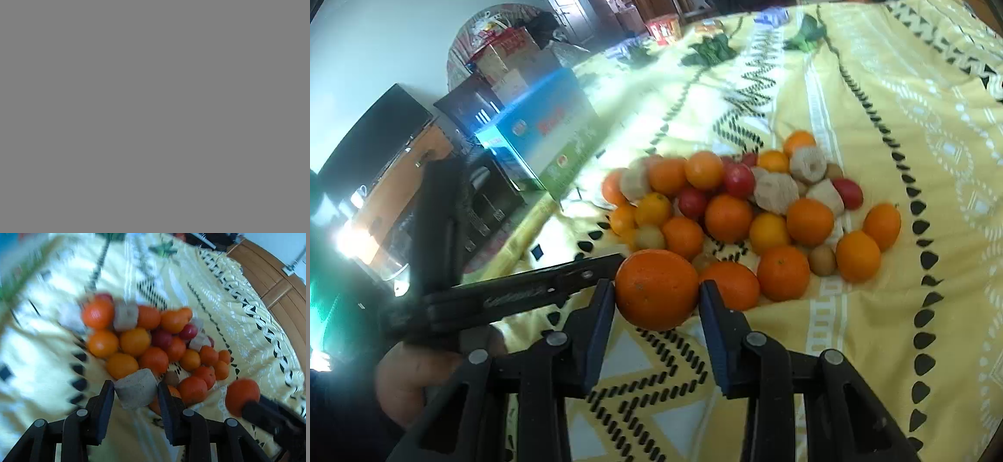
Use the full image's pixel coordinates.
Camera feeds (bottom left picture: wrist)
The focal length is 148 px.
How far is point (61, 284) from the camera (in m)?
0.212
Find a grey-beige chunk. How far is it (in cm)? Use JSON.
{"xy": [136, 390], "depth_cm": 10.8}
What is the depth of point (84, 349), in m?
0.168
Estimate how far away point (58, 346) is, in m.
0.150
